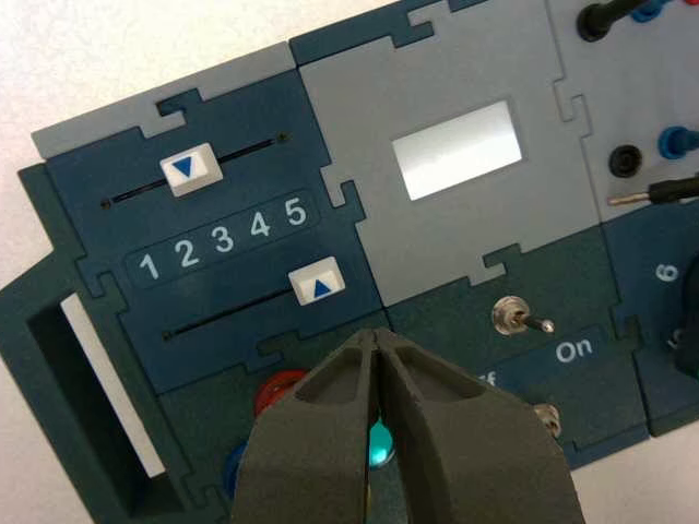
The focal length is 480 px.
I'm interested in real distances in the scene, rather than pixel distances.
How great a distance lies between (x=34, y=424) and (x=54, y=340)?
119 mm

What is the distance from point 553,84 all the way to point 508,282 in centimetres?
8.1

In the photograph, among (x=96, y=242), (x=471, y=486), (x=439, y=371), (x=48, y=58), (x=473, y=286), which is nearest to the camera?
(x=471, y=486)

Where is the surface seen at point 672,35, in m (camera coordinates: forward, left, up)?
(0.191, -0.130, 0.091)

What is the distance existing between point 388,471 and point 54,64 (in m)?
0.261

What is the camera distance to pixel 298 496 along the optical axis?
0.226 feet

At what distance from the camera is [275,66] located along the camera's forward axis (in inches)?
6.87

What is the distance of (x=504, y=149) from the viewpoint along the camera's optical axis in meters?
0.191

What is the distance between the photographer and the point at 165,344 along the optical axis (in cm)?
18.6

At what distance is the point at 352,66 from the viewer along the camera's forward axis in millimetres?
178

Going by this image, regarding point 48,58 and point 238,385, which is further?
point 48,58

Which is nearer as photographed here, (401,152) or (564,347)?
(401,152)

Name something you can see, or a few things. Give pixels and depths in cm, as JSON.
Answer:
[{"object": "top slider", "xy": [187, 168], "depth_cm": 16.2}]

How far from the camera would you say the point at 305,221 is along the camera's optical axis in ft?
0.607

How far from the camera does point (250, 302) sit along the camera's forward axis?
0.188m

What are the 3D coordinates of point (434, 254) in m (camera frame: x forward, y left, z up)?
(0.194, -0.035, 0.003)

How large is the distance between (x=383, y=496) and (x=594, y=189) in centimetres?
16.2

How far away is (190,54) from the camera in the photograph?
25.0 cm
